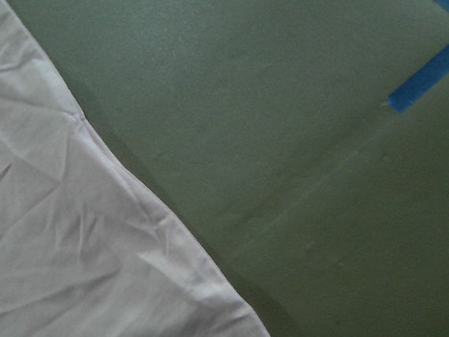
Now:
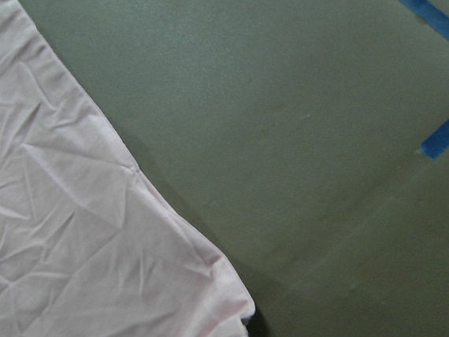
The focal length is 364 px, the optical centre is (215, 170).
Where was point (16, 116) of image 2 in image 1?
out of view
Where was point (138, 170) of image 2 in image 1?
[82, 118]
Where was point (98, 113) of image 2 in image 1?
[43, 57]
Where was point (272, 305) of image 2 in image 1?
[222, 265]
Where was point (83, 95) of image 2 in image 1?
[28, 38]
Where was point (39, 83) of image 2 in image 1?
out of view
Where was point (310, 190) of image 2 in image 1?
[268, 143]
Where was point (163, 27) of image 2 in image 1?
out of view
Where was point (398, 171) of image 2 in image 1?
[363, 124]
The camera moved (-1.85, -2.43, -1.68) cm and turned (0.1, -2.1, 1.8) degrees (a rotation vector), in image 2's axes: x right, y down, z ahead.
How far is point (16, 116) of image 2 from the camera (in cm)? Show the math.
In image 1: out of view, so can't triangulate
Depth by eye ≈ 23.2 cm
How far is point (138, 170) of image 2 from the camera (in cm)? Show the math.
In image 1: (82, 118)
Lens distortion: small
Without the rotation = (82, 118) rotated by (-0.1, 2.1, -1.8) degrees = (95, 123)
Disparity in y = 123 - 170 = -47 px
Pixels from centre = 123 - 170 = -47 px
Depth = (focal length · move down - pixels from centre · move ahead) / disparity = (364 · (-2.43) - (-47) · (-1.68)) / (-47) = (-884.52 - 78.96) / (-47) = -963.48 / (-47) = 20.5 cm
